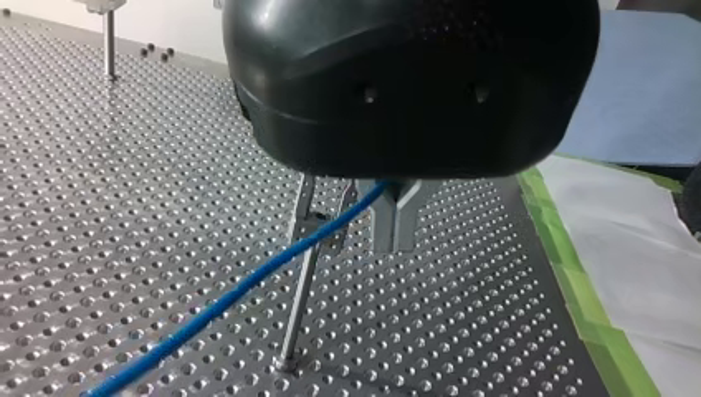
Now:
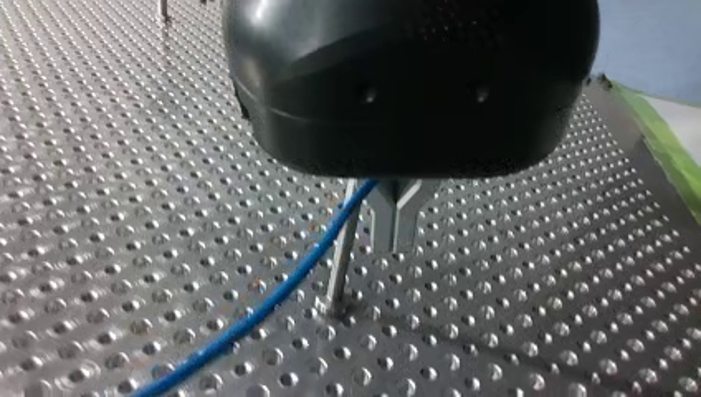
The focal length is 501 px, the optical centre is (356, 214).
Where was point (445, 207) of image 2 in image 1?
[367, 268]
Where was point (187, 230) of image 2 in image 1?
[166, 303]
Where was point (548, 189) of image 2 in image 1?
[445, 247]
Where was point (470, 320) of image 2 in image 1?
[385, 365]
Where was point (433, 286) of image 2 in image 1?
[359, 340]
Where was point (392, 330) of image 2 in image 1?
[329, 378]
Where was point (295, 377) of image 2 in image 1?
out of view
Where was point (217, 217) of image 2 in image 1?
[188, 289]
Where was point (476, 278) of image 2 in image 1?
[390, 331]
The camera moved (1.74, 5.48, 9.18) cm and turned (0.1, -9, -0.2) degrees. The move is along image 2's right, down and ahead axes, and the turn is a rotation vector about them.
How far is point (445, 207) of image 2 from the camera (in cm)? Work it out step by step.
Match in image 1: (367, 268)
Lens distortion: small
Corrected for the turn = (367, 268) rotated by (-0.1, 9, 0.2) degrees = (446, 270)
Parallax in y = 270 - 207 = 63 px
Pixels from centre = 270 - 214 = 56 px
Depth = (focal length × move down - pixels from centre × move ahead) / parallax = (501 × 5.48 - 56 × 9.18) / 63 = (2745.48 - 514.08) / 63 = 2231.4 / 63 = 35.4 cm
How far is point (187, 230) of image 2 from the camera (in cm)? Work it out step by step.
Match in image 1: (166, 303)
Lens distortion: small
Corrected for the turn = (166, 303) rotated by (-0.1, 9, 0.2) degrees = (251, 299)
Parallax in y = 299 - 230 = 69 px
Pixels from centre = 299 - 214 = 85 px
Depth = (focal length × move down - pixels from centre × move ahead) / parallax = (501 × 5.48 - 85 × 9.18) / 69 = (2745.48 - 780.3) / 69 = 1965.18 / 69 = 28.5 cm
